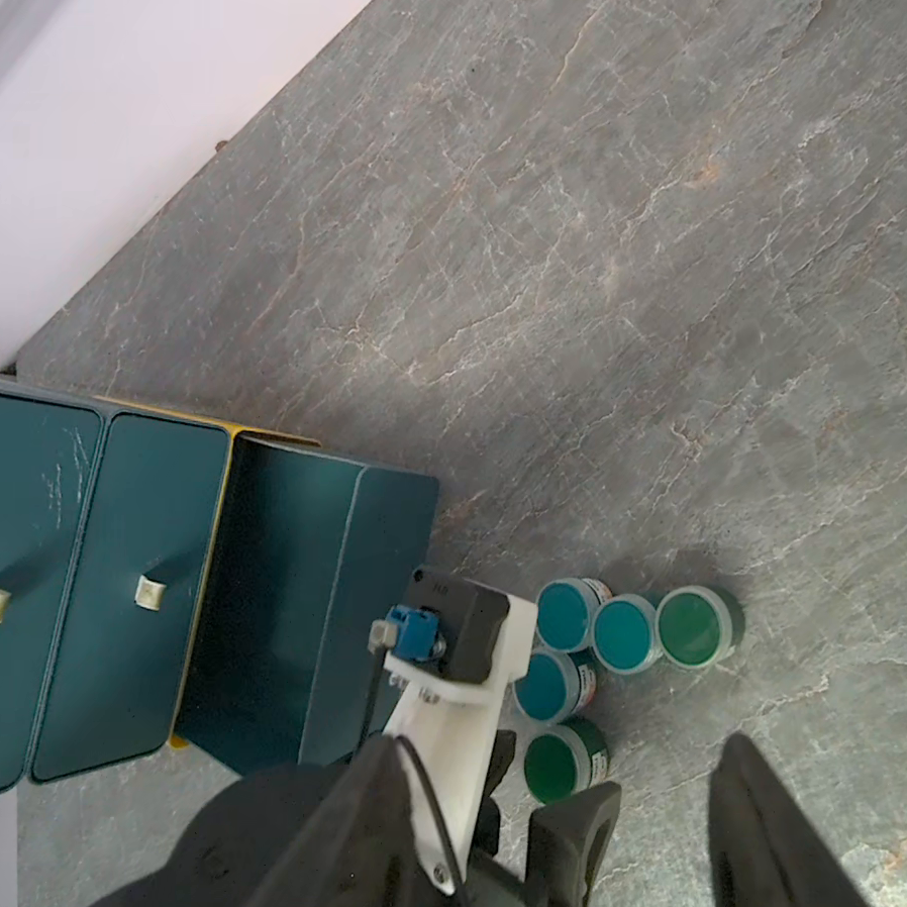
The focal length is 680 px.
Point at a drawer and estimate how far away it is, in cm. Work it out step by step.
Location: (159, 482)
Edge pixels: (70, 592), (193, 619)
Span in the image = sqrt((193 - 70)**2 + (619 - 592)**2) = 126 px
True span ~ 6.9 cm
Depth = focal length * true span / span in the image = 680 * 6.9 / 126 = 37.2 cm
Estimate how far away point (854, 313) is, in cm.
33.1
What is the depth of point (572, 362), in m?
0.41
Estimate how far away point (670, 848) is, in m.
0.33
